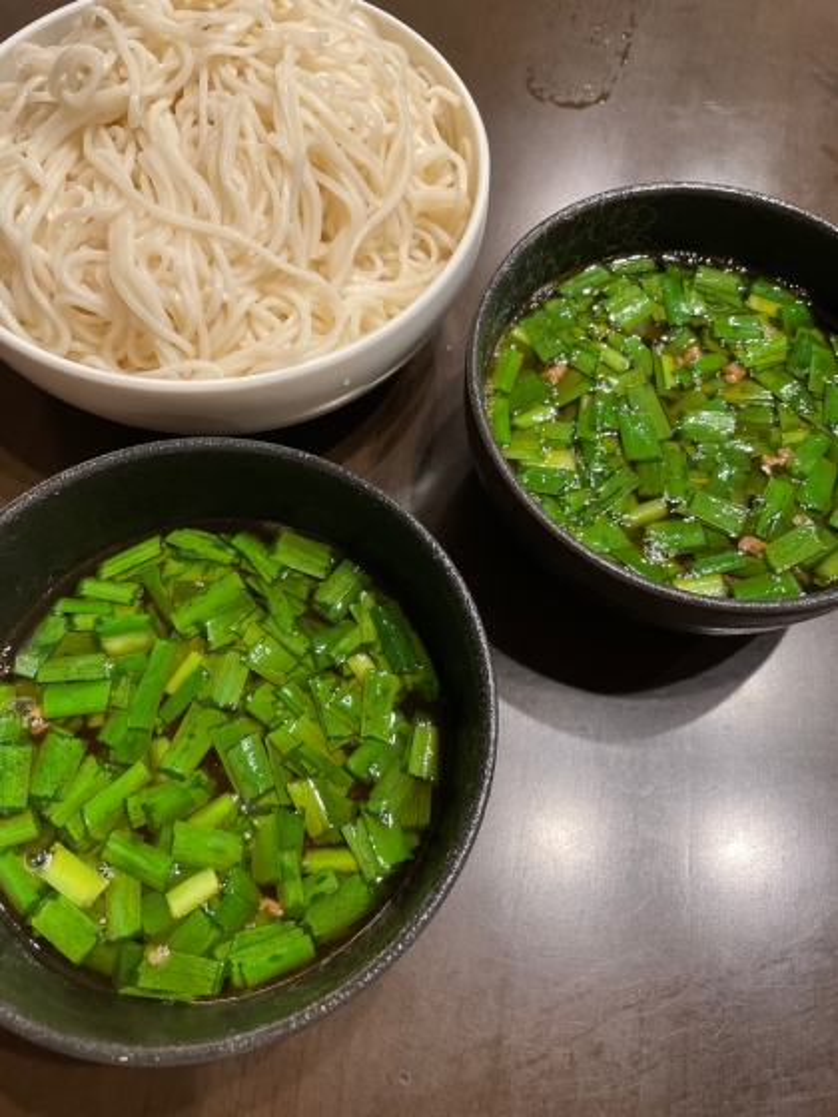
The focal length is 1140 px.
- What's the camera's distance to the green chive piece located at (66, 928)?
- 12.1 in
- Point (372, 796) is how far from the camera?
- 13.0 in
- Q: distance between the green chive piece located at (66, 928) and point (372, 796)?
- 3.5 in
